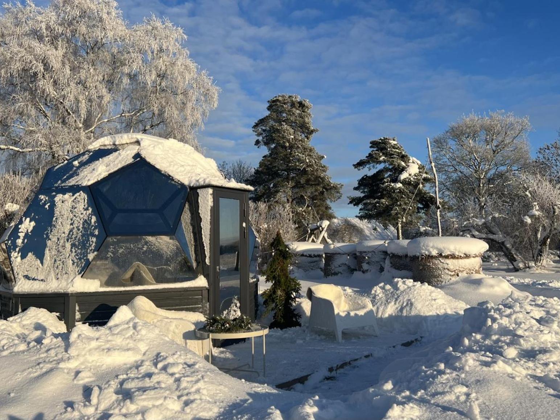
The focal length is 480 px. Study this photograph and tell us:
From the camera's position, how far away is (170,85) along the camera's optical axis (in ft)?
61.4

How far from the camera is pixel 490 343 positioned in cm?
420

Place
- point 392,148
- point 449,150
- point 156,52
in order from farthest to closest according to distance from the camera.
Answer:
point 449,150 → point 392,148 → point 156,52

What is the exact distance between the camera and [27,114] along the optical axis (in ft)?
53.2

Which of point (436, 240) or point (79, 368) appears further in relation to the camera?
point (436, 240)

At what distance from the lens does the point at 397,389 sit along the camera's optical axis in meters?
3.52

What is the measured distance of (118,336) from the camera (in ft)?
14.1

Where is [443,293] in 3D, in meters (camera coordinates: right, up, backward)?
(3.01, -1.53, -8.65)

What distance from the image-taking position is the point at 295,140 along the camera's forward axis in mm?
25643

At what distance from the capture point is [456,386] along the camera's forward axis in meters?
3.25

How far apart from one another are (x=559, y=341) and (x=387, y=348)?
108 inches

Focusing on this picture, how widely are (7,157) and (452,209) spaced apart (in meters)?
18.8

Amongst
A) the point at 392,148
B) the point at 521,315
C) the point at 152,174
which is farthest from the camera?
the point at 392,148

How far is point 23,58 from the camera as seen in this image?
15.5 meters

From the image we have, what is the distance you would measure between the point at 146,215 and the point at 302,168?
19.0 meters

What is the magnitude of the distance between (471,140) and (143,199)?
2504 cm

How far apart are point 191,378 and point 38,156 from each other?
15049 mm

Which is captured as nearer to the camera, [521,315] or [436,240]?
[521,315]

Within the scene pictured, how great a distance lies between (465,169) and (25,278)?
26020 millimetres

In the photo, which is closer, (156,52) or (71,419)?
(71,419)

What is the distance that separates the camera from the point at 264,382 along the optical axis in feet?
16.6

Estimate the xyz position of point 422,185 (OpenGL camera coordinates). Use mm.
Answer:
(7005, 1182, -23154)

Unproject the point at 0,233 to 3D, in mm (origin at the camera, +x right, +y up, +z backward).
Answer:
(-6725, -563, -11700)
